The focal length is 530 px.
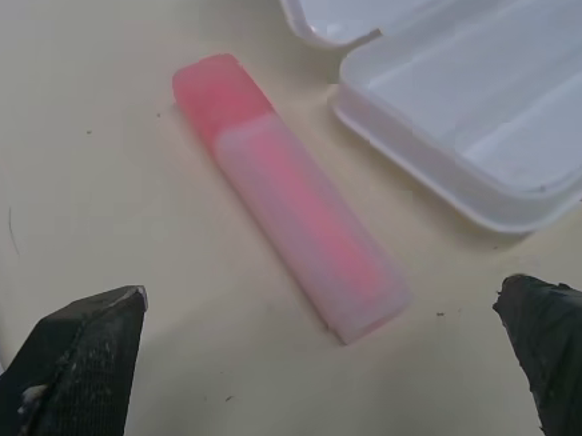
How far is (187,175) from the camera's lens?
17.6 centimetres

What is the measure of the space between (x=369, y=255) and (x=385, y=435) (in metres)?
0.052

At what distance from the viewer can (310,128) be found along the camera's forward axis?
192mm

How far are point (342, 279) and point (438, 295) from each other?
3.0 centimetres

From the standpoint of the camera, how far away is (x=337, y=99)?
0.634 feet

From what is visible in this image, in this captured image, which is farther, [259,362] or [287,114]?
[287,114]

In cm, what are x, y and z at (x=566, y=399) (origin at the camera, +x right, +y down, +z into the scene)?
(4.2, 2.8, 7.8)

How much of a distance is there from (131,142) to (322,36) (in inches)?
2.91

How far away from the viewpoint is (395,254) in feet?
0.535

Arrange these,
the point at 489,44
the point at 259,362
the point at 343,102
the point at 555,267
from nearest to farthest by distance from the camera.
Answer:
1. the point at 259,362
2. the point at 555,267
3. the point at 343,102
4. the point at 489,44

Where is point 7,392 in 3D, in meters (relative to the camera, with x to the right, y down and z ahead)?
(-0.035, 0.021, 0.062)

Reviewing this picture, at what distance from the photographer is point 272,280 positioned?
0.154 metres

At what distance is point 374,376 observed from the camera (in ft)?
0.454

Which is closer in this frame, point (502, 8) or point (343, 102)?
point (343, 102)

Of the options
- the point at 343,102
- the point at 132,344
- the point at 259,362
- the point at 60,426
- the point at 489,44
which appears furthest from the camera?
the point at 489,44

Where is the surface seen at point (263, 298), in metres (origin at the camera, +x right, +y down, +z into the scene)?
(-0.008, 0.023, 0.150)

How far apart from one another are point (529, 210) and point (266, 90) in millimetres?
103

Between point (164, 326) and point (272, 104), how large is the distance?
3.73 inches

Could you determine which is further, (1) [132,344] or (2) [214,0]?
(2) [214,0]

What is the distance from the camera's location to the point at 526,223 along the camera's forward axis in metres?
0.171

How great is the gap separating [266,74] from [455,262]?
10.3 cm

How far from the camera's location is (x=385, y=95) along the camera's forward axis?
19.5 centimetres

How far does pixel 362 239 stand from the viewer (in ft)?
0.523
